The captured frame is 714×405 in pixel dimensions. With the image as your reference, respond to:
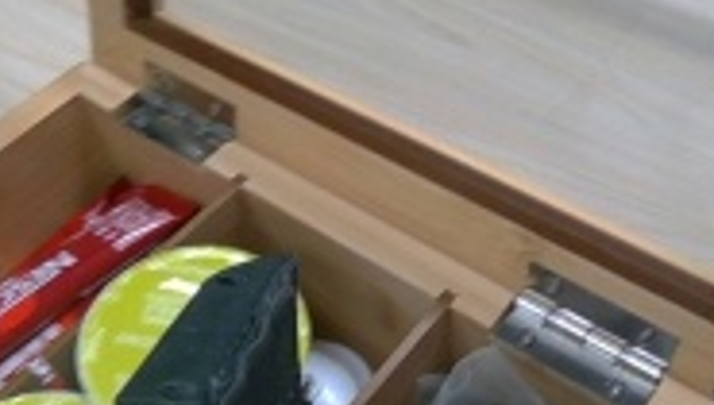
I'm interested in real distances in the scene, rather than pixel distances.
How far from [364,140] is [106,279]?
8.6cm

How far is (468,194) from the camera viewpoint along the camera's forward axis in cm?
20.2

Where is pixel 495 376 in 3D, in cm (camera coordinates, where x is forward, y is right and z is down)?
(17.6, 3.0, 3.7)

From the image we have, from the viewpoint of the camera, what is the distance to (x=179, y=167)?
253mm

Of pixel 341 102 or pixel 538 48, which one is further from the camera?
pixel 341 102

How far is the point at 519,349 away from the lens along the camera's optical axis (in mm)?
189

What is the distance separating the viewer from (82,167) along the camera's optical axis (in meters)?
0.278

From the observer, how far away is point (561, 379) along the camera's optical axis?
184 mm

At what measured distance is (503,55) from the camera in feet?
0.642

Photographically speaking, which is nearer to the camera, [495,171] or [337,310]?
[495,171]

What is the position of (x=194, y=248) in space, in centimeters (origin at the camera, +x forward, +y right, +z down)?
(21.8, -4.1, 1.2)

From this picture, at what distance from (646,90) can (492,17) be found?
40 mm

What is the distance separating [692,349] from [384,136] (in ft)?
0.299

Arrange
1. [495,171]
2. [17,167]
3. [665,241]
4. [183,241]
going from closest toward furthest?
1. [665,241]
2. [495,171]
3. [183,241]
4. [17,167]

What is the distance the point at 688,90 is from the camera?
17.0cm

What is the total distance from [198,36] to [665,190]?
142 mm

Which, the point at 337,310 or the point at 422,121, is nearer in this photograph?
the point at 422,121

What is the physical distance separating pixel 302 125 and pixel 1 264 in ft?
0.362

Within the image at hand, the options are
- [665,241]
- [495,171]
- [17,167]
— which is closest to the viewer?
[665,241]

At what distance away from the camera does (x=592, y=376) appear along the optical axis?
18.2cm

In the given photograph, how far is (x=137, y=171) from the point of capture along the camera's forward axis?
0.904 feet

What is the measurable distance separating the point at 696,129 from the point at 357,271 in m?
0.091

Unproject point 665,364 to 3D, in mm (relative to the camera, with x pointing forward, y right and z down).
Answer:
(180, 69, 36)
